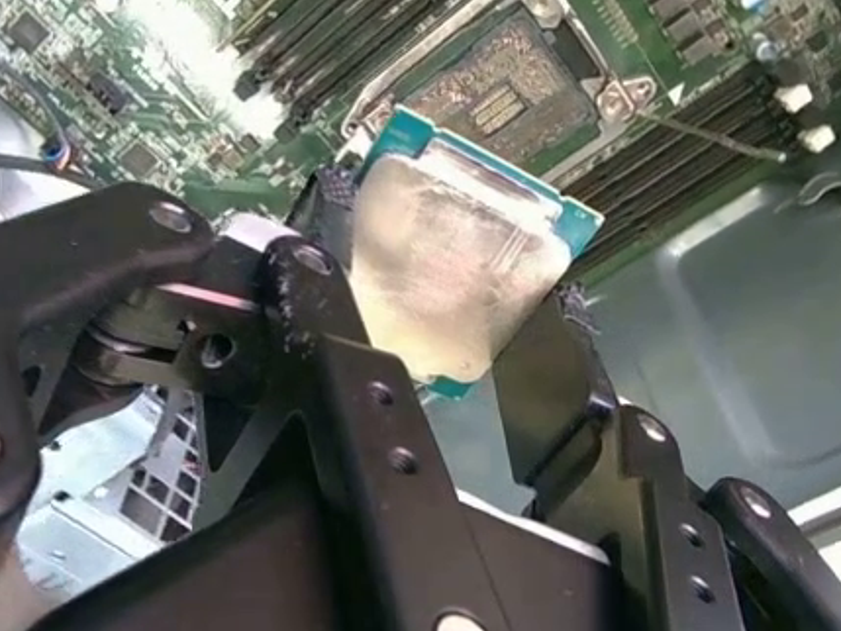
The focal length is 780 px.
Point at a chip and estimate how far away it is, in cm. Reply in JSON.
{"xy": [455, 271], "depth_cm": 14.6}
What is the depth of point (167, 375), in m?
0.10
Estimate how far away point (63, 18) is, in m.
0.28
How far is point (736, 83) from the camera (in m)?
0.28
